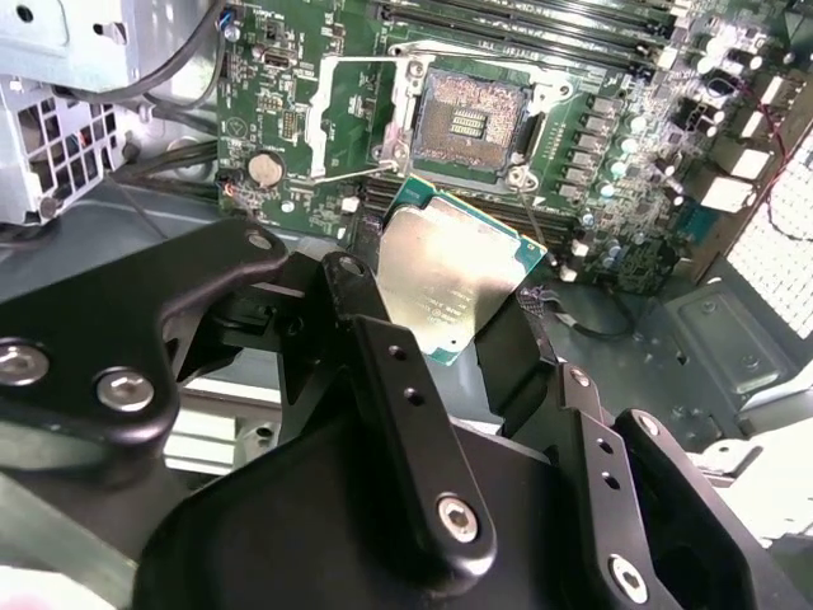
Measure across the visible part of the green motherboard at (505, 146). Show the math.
Actual span ≈ 31.2 cm
Edges: (219, 146), (770, 146)
Span in pixels = 770 - 219 = 551 px
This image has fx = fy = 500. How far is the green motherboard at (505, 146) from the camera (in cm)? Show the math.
Distance from the camera = focal length * actual span / span in pixels = 500 * 31.2 / 551 = 28.3 cm
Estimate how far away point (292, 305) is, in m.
0.107
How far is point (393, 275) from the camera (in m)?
0.146
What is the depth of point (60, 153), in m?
0.253
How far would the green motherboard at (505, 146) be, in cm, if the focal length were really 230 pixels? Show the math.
Distance from the camera = focal length * actual span / span in pixels = 230 * 31.2 / 551 = 13.0 cm
